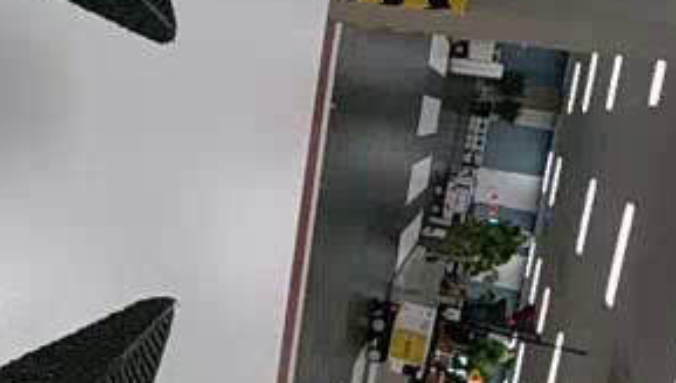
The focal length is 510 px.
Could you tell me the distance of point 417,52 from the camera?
18.322 ft

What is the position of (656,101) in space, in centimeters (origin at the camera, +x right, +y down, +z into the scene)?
(360.7, -101.9, 541.4)

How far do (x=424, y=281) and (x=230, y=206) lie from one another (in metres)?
7.858

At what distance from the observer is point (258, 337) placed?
1.762 ft

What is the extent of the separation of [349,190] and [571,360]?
207.98 inches

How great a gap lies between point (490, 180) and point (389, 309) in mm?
7801

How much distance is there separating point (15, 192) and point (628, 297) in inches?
242.99

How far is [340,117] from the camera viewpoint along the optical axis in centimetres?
350.3

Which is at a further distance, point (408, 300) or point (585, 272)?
point (585, 272)

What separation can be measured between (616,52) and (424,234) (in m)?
6.722

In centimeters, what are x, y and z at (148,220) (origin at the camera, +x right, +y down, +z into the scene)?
(-12.1, 1.8, 33.8)

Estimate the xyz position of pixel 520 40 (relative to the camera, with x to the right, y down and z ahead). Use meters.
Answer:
(0.903, -0.746, 2.408)

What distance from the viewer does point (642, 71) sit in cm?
624.9

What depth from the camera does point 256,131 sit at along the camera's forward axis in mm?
446

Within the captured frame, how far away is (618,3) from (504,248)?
7.868 meters

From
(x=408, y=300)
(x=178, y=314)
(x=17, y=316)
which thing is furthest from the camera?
(x=408, y=300)

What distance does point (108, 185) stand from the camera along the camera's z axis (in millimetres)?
298

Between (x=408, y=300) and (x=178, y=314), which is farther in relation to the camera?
(x=408, y=300)

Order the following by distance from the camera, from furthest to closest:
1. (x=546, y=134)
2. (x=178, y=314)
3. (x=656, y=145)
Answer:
(x=546, y=134)
(x=656, y=145)
(x=178, y=314)

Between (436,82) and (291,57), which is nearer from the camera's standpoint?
(291,57)

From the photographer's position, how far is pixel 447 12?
6.556ft

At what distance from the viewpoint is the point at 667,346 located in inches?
159.19

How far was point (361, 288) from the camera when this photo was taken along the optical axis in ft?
16.759
